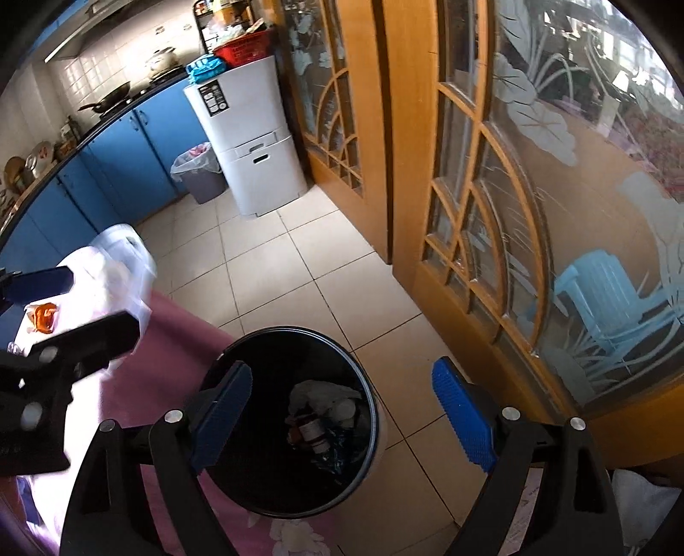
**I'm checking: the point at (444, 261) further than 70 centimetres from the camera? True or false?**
False.

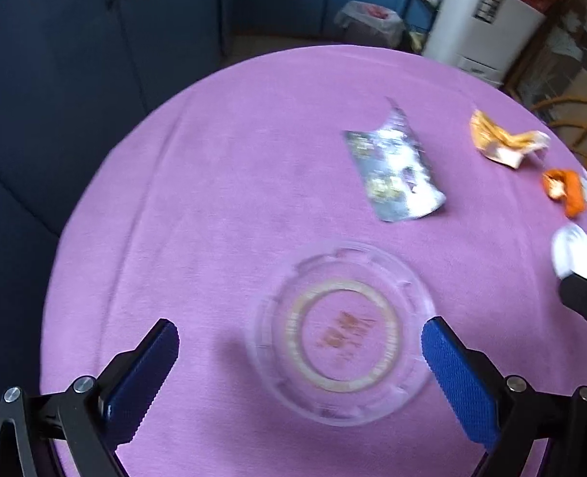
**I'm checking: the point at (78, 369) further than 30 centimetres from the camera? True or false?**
False.

